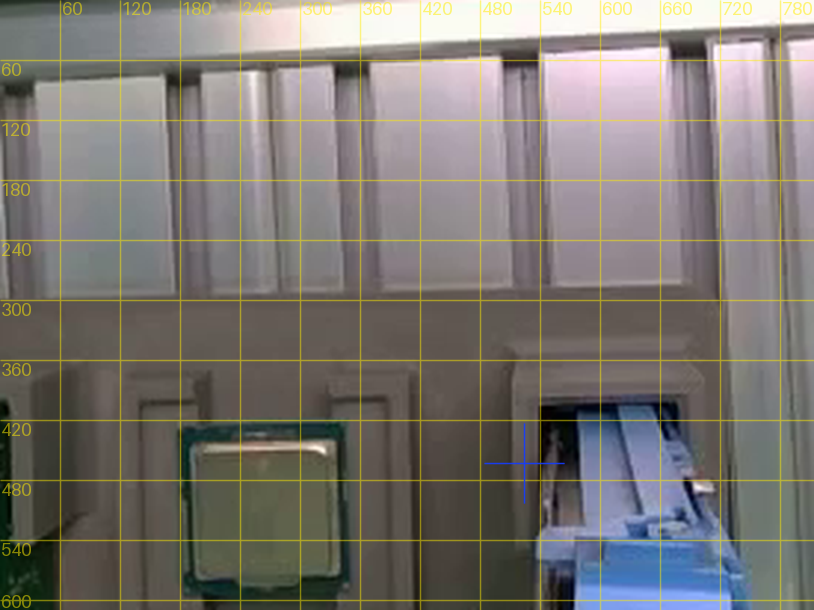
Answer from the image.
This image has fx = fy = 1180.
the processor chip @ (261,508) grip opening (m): 0.035
